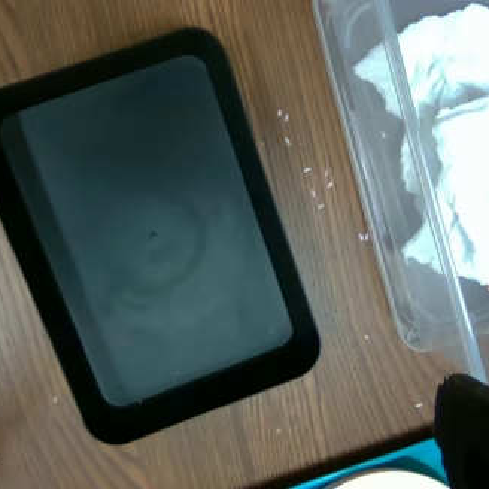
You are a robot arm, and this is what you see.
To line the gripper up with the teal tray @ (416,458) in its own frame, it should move 19 cm right and 31 cm down.
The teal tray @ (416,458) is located 42 cm from the end effector's fingertips.
